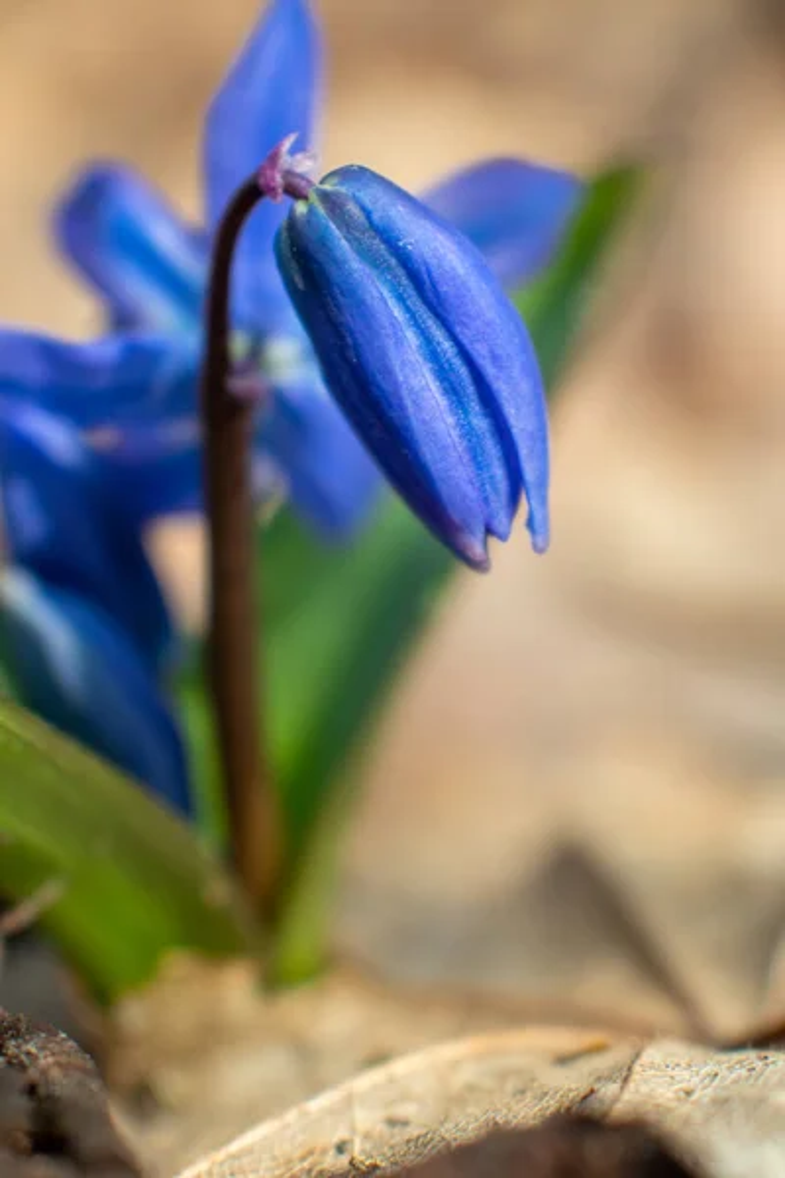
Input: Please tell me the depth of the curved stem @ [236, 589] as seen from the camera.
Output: 3.4 inches
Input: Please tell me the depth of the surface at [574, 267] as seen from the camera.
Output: 3.8 inches
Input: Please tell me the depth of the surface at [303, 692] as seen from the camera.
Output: 4.0 inches
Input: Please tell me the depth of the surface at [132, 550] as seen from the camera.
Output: 3.6 inches
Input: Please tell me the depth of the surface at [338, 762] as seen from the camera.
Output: 3.8 inches
